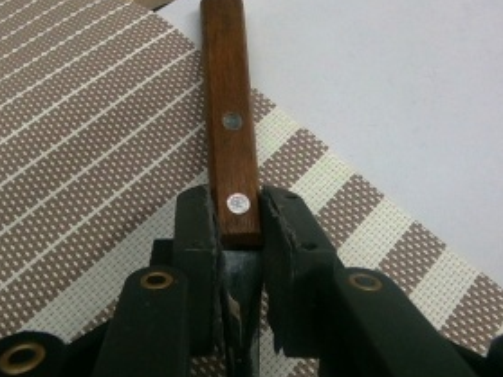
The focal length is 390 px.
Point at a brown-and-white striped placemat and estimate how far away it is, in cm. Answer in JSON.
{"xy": [11, 136], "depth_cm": 12.5}
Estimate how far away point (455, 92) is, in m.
0.144
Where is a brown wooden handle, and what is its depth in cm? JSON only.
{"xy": [224, 36], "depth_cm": 11.5}
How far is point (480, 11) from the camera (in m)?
0.163
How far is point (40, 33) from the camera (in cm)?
14.9
